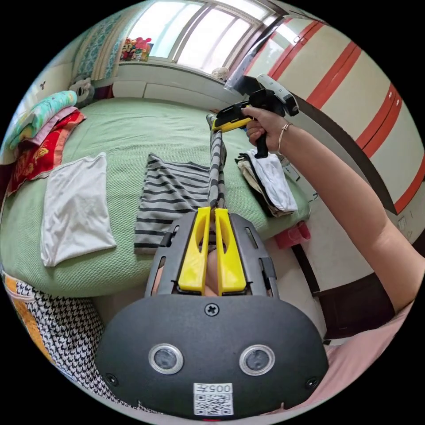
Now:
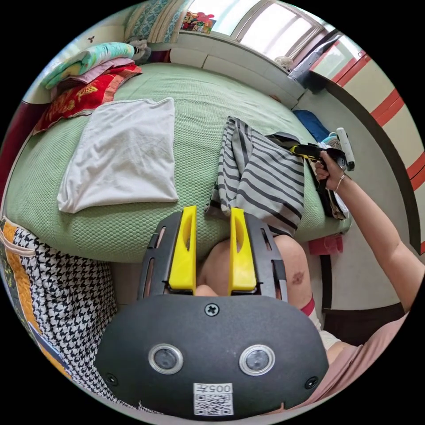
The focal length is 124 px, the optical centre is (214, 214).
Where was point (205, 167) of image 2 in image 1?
[133, 213]
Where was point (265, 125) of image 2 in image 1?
[194, 149]
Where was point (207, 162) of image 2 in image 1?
[134, 208]
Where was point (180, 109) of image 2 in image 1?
[112, 161]
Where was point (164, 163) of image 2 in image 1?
[102, 219]
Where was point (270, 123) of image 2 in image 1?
[200, 145]
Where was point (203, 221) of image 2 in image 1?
[135, 259]
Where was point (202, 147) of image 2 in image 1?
[128, 196]
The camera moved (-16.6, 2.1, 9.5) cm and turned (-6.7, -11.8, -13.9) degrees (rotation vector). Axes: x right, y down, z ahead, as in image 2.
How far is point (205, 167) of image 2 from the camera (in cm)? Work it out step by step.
Match in image 1: (133, 213)
Lens distortion: too large to triangulate
Depth ≈ 33.7 cm
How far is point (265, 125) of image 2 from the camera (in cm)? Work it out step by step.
Match in image 1: (194, 149)
Lens distortion: too large to triangulate
Depth ≈ 57.6 cm
